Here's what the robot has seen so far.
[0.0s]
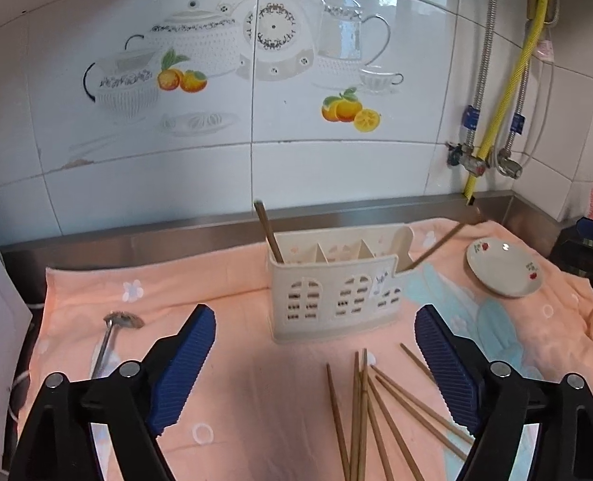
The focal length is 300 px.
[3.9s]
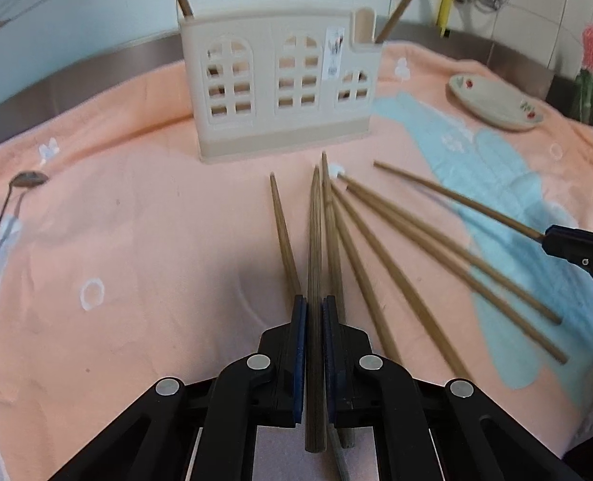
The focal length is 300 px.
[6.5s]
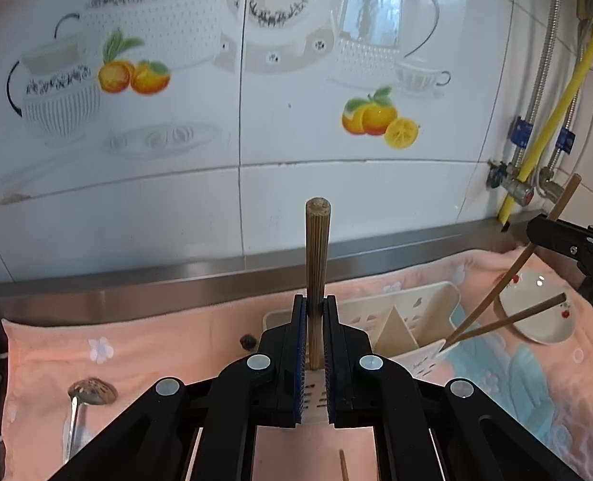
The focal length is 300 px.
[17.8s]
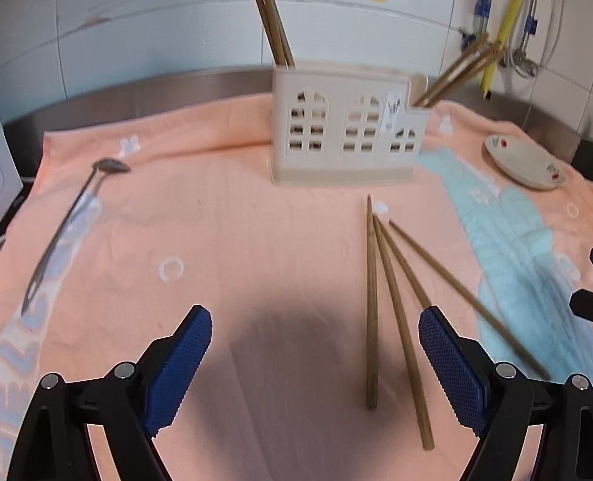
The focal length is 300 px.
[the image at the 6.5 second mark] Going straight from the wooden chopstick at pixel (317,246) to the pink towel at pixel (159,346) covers 309 millimeters.
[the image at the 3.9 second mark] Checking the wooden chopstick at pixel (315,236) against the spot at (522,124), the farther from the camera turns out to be the spot at (522,124).
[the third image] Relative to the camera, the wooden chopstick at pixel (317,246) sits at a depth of 86 millimeters.
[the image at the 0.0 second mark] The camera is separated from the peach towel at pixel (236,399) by 312 millimeters.
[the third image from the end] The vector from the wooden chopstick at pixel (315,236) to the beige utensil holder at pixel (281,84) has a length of 140 millimeters.
